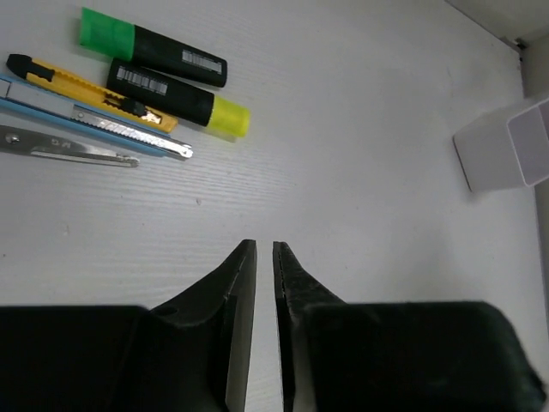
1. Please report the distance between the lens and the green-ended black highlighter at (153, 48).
0.235m
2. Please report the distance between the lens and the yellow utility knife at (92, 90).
0.221m
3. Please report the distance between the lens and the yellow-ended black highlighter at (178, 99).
0.243m
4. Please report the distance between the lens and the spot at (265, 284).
0.283m
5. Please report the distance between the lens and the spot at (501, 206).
0.537m
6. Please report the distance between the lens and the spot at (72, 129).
0.215m
